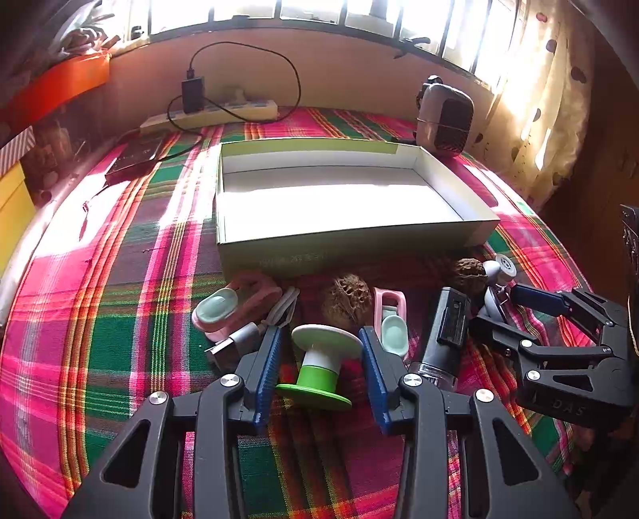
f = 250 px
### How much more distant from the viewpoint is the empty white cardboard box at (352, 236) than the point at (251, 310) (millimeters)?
~26 mm.

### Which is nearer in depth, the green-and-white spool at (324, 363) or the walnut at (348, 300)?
The green-and-white spool.

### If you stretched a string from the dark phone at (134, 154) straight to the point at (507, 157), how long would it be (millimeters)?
~935 mm.

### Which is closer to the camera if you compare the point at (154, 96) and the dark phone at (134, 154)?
The dark phone at (134, 154).

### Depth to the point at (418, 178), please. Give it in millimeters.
~277 mm.

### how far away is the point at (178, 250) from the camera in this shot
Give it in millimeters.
~158 mm.

